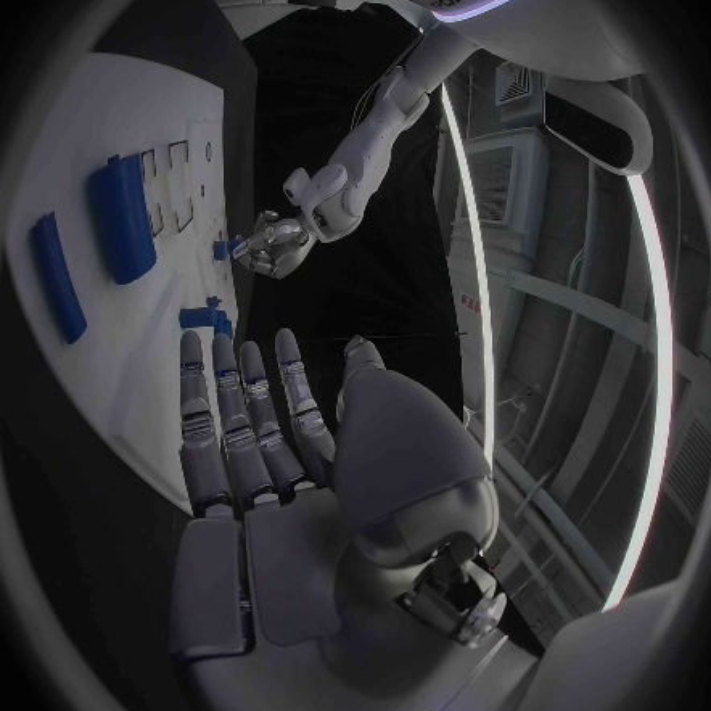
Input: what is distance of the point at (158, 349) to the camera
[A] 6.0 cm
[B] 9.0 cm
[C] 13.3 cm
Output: C
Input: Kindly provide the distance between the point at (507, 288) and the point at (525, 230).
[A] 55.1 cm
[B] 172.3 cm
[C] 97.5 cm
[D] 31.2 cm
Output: A
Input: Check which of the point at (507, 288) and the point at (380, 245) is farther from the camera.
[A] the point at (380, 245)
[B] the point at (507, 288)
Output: B
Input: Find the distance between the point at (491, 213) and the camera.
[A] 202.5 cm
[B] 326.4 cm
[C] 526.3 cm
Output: A
